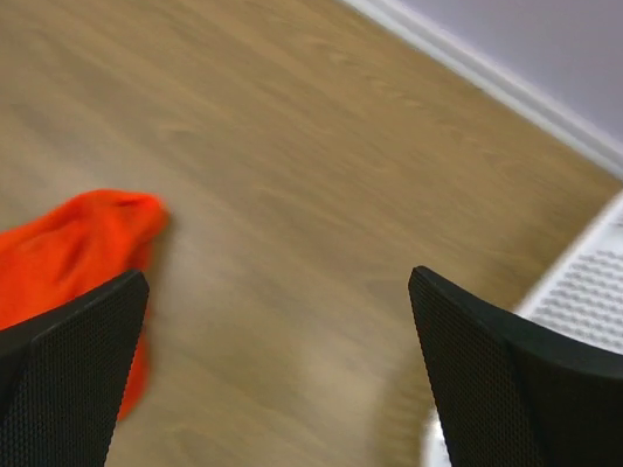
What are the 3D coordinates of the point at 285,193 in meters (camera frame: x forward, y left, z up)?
(0.441, 0.025, 0.039)

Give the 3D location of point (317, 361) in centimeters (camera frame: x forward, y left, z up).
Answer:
(40.8, -0.5, -11.2)

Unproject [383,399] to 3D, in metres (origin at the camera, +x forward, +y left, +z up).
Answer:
(0.406, -0.062, -0.144)

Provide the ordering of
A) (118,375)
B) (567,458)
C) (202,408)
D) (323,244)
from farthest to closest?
1. (323,244)
2. (202,408)
3. (118,375)
4. (567,458)

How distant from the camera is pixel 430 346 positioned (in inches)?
5.17

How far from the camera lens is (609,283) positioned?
44.2cm

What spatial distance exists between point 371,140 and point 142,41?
258mm

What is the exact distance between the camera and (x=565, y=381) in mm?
66

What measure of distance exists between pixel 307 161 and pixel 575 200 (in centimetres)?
27.0

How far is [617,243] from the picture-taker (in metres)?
0.447

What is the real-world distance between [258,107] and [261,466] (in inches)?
12.90

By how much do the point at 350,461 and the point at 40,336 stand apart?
359 millimetres

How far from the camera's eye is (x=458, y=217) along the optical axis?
1.480 ft

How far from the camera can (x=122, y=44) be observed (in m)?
0.460

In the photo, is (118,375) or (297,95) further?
(297,95)

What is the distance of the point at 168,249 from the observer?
418 mm

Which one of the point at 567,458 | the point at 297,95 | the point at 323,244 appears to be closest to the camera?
the point at 567,458

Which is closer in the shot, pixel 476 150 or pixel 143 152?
pixel 143 152

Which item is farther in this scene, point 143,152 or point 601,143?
point 601,143

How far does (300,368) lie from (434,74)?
327 millimetres

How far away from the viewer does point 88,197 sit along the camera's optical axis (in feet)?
1.247

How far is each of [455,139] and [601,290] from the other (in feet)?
0.643

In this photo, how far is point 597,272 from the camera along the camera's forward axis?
0.442m
